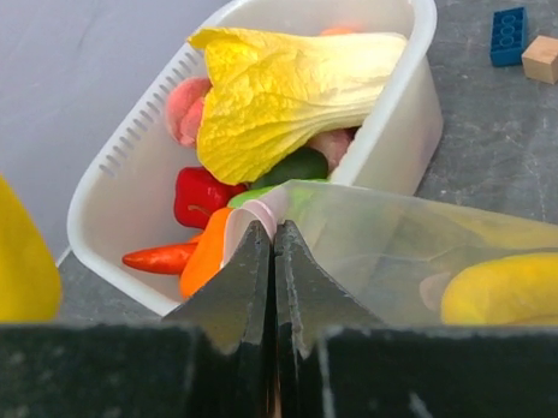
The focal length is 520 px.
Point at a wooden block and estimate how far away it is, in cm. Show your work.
Location: (548, 53)
Edges: (542, 81), (551, 37)
Apparent span = sqrt((551 - 542)^2 + (81 - 37)^2) = 45 px
Real span ≈ 4.0 cm
Depth = focal length * real span / apparent span = 520 * 4.0 / 45 = 46.2 cm
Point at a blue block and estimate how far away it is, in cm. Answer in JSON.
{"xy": [509, 31], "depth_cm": 52.8}
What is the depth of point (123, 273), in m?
0.407
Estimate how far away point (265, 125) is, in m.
0.414
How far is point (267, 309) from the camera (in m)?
0.087
